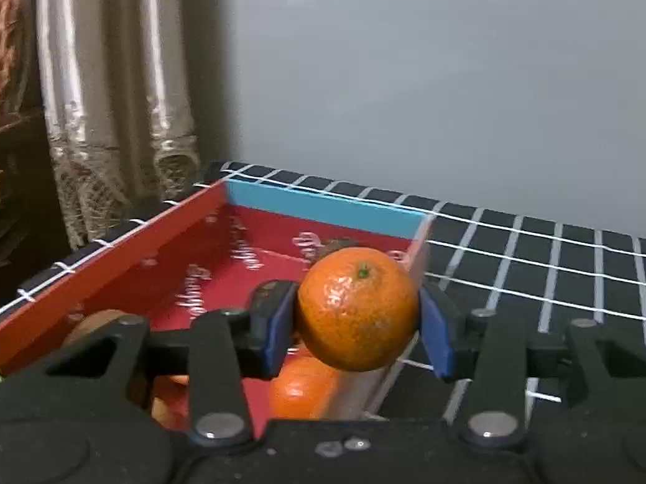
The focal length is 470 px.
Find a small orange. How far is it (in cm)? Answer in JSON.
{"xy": [356, 301], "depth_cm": 11.1}
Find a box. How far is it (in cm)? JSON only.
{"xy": [204, 253], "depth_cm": 33.3}
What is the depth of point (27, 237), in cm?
58.5
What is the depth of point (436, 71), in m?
0.453
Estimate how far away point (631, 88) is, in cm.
36.7
